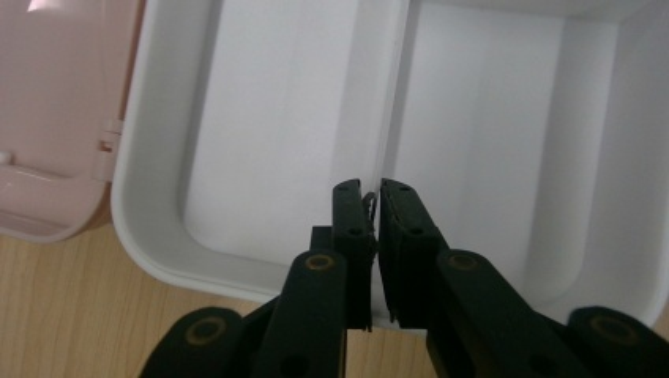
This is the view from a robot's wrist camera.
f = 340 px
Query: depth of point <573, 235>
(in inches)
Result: 7.2
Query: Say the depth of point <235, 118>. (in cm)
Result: 19.2
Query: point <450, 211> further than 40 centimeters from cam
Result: No.
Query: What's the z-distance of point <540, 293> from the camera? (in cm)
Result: 18.5
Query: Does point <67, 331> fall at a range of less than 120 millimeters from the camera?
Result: No.
